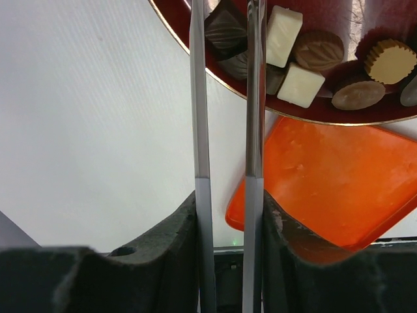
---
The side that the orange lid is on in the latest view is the right.
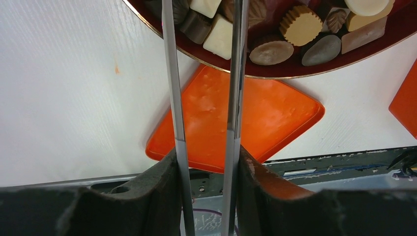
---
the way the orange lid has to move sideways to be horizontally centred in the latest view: left.
